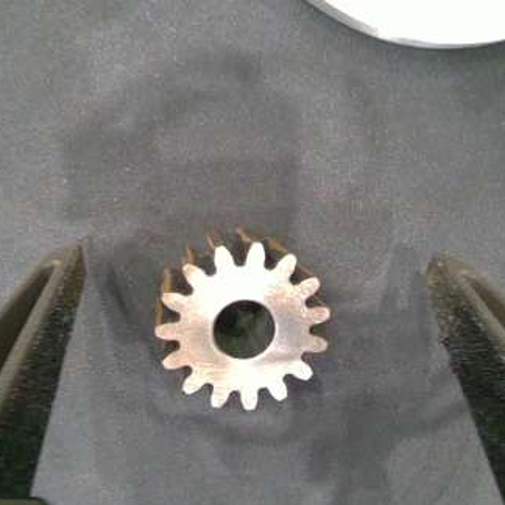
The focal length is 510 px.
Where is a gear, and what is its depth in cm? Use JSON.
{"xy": [239, 337], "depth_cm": 13.1}
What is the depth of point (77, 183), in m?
0.132
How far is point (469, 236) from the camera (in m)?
0.146
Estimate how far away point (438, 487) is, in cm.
16.9
